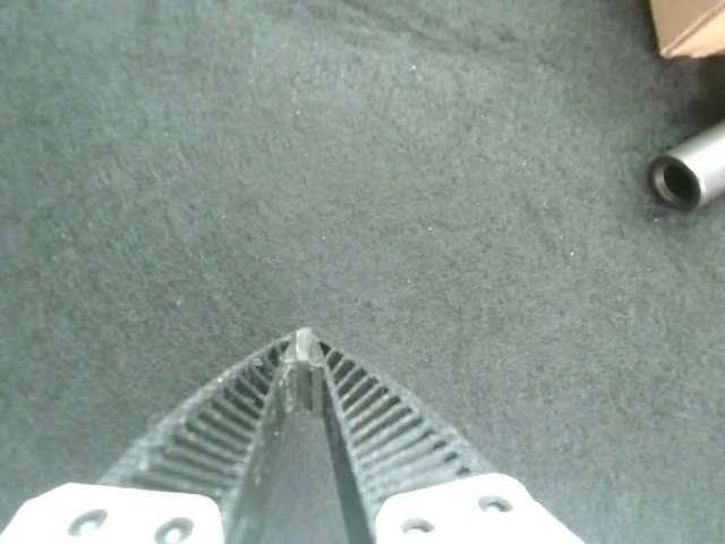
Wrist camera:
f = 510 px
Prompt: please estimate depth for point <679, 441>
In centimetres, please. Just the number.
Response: 15.8

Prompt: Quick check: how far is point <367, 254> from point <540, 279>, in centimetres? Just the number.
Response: 5.5

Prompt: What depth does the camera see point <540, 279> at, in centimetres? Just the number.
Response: 16.1

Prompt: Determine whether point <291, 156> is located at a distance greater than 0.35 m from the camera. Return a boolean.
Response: False

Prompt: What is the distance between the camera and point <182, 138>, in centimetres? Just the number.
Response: 16.1

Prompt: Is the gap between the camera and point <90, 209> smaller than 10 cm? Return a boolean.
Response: False

